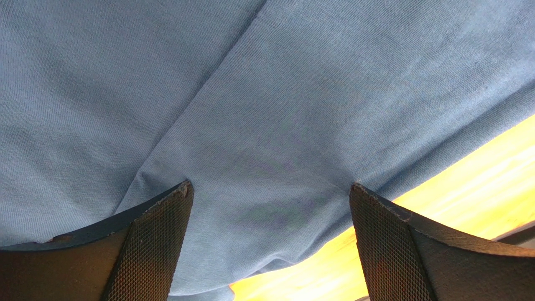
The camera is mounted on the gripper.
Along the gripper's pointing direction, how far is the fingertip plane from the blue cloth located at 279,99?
12 millimeters
